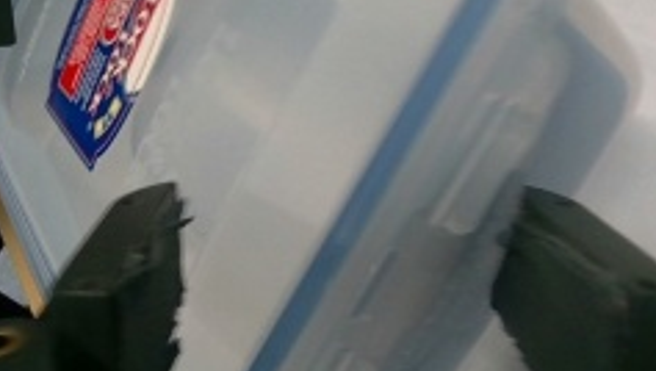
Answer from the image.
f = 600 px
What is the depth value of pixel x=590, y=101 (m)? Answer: 0.144 meters
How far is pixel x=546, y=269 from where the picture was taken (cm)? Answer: 8.0 centimeters
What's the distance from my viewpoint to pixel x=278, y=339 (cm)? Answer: 7.8 centimeters
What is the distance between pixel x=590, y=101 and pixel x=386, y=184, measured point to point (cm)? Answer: 9.1 centimeters
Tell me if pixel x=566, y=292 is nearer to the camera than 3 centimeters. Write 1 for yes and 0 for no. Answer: 0
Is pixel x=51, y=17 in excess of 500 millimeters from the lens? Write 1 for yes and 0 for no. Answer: 0
